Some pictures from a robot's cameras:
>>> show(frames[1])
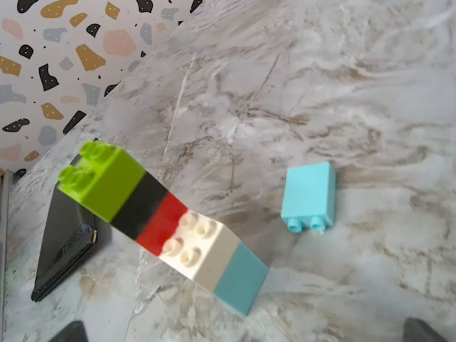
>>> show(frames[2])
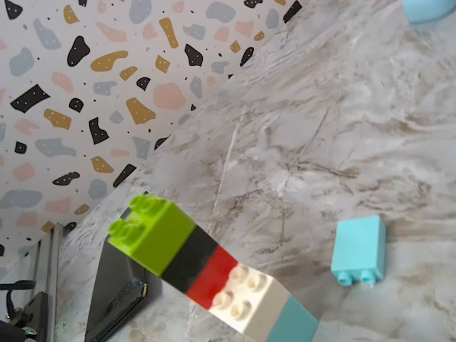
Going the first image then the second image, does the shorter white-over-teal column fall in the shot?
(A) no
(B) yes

(B) yes

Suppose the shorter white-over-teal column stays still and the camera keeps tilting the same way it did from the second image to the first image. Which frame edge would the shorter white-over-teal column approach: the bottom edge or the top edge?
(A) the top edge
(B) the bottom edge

(A) the top edge

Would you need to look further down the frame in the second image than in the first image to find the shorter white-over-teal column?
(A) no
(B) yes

(B) yes

